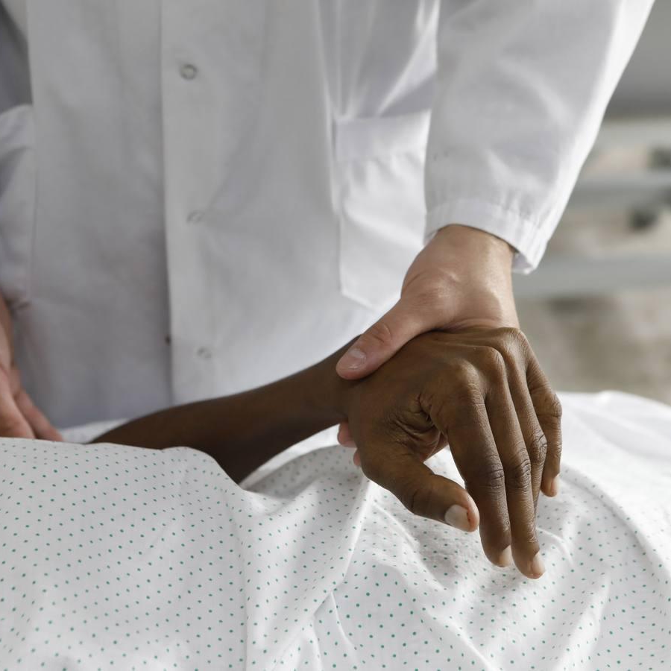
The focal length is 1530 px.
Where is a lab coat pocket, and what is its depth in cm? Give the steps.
Pixel: (13, 199)
Edge pixels: (10, 109), (13, 306)
Size in the image = sqrt((13 - 10)^2 + (306 - 109)^2) = 197 px
Real size: about 17.8 cm
Distance from the camera = focal length * real size / size in the image = 1530 * 17.8 / 197 = 138.2 cm
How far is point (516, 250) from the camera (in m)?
1.250
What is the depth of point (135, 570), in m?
1.066
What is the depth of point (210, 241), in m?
1.371
